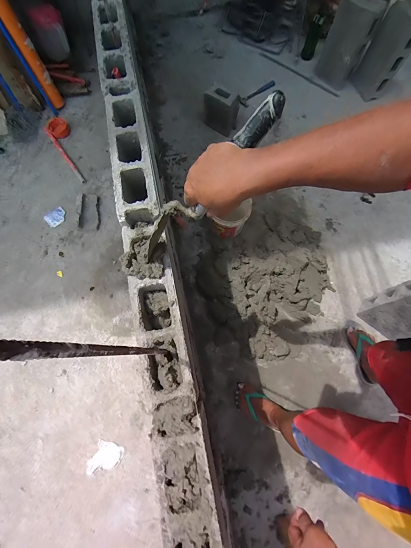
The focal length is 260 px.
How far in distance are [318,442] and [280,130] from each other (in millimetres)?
1584

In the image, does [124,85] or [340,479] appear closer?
[340,479]

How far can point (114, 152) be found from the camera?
2.155 ft

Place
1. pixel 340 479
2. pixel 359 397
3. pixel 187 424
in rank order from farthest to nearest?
pixel 359 397
pixel 340 479
pixel 187 424

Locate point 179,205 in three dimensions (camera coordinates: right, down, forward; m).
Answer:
(-0.046, -0.120, 0.463)

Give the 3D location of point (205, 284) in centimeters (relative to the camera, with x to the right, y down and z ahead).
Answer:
(0.1, 5.1, 123.2)

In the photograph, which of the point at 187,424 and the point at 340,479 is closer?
the point at 187,424

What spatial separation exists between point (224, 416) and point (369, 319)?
29.99 inches

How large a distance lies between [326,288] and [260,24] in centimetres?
190.2

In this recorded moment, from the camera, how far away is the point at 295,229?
1.301m

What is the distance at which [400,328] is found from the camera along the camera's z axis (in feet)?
3.471

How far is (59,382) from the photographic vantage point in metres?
1.157

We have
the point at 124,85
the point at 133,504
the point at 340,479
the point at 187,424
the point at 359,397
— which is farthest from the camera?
the point at 359,397

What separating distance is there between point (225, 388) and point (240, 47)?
233.5cm

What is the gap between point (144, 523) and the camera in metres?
1.007

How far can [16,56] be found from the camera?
1.398m

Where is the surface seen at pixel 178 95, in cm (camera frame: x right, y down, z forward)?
(-17.3, -114.4, 170.1)

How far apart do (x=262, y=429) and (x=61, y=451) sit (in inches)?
32.57

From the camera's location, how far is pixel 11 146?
155.2cm

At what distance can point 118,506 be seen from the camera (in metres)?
1.025

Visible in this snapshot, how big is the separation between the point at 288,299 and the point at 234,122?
107.7 centimetres

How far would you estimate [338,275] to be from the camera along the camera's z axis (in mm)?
1293

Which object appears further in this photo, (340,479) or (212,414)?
(212,414)
